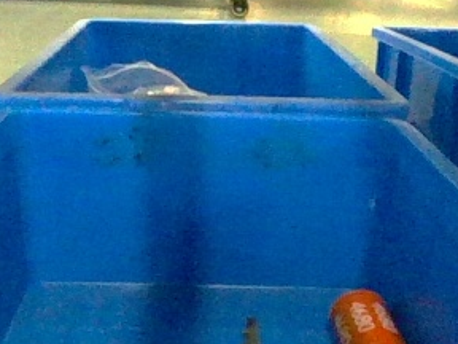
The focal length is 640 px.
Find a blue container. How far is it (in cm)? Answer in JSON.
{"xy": [301, 61], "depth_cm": 91.8}
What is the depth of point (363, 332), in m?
0.442
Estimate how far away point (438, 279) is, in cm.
38.8
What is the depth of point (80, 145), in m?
0.509
